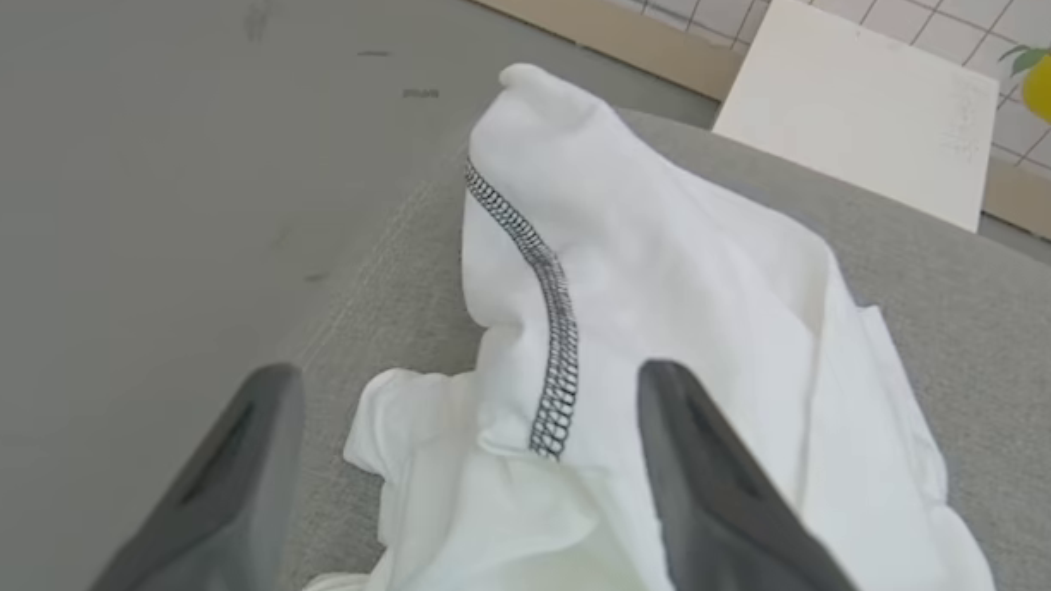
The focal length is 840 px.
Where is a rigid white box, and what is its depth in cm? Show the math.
Position in the image: (861, 112)
Edges: (745, 62), (990, 156)
Size in the image = √((990 − 745)² + (156 − 62)²) = 262 px
Physical size ≈ 21.7 cm
Depth = focal length × physical size ÷ size in the image = 840 × 21.7 ÷ 262 = 69.6 cm
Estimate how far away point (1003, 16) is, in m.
0.70
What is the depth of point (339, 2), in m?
0.94
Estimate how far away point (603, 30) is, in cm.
89.4
